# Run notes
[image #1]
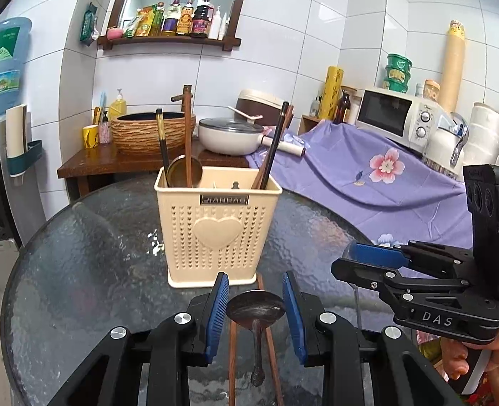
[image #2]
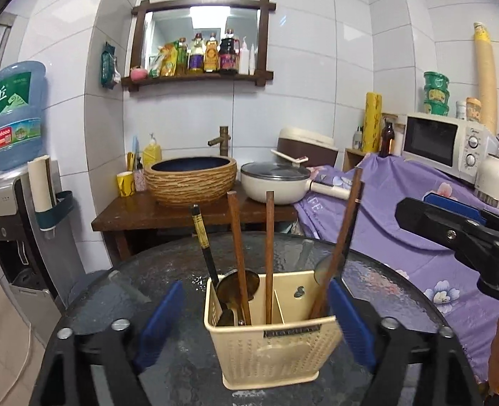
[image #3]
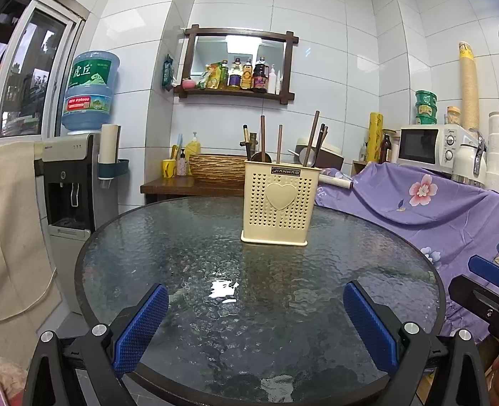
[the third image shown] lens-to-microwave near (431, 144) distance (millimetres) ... 785
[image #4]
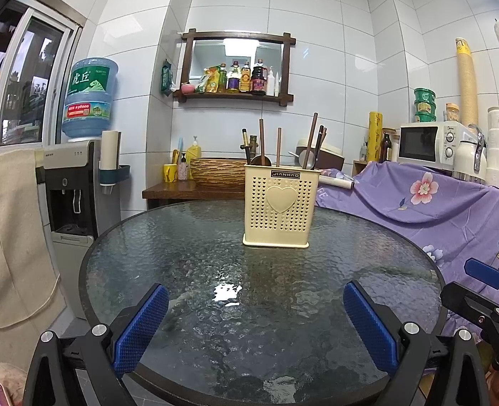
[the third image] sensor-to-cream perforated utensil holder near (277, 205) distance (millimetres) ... 403
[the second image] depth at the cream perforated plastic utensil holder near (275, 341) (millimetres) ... 166
